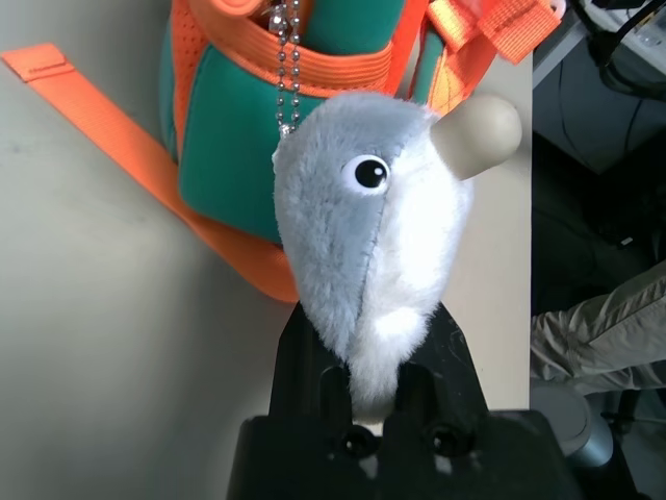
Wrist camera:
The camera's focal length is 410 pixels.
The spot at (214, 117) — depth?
0.156 m

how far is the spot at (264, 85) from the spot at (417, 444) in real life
0.124 m

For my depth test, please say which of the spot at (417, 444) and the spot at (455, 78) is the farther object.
the spot at (455, 78)

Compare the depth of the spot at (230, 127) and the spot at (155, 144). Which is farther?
the spot at (155, 144)

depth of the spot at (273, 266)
0.213 m

